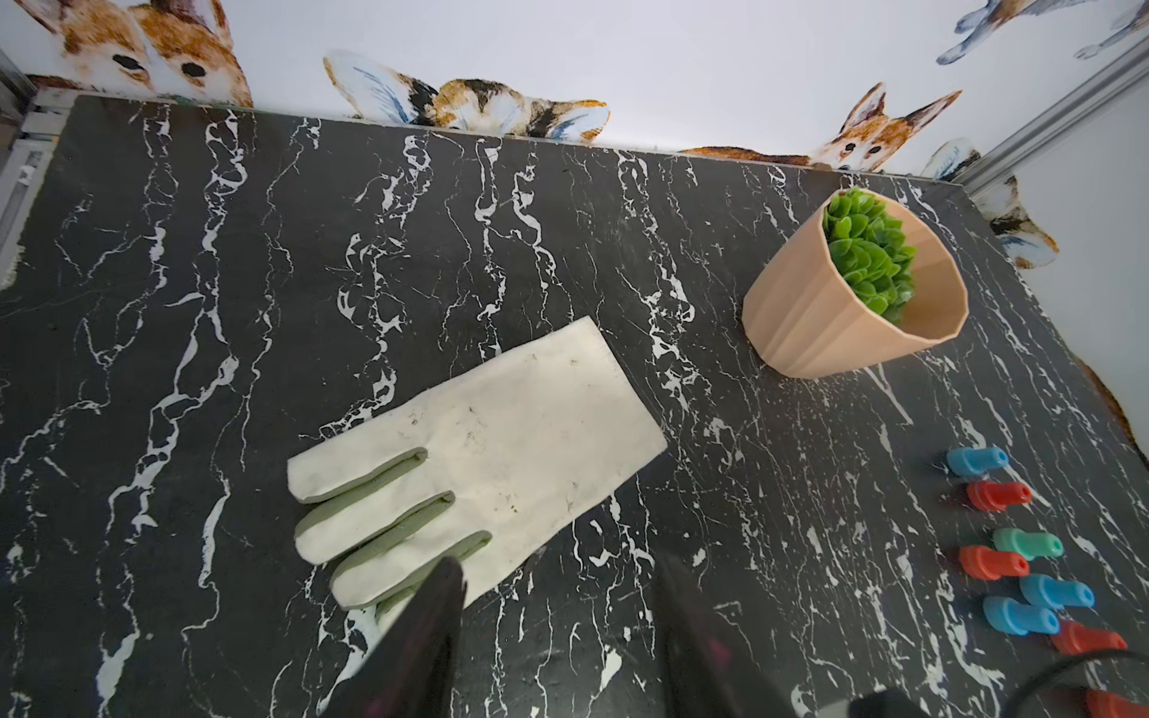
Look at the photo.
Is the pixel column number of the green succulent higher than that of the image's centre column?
yes
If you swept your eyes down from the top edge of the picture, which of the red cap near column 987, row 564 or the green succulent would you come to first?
the green succulent
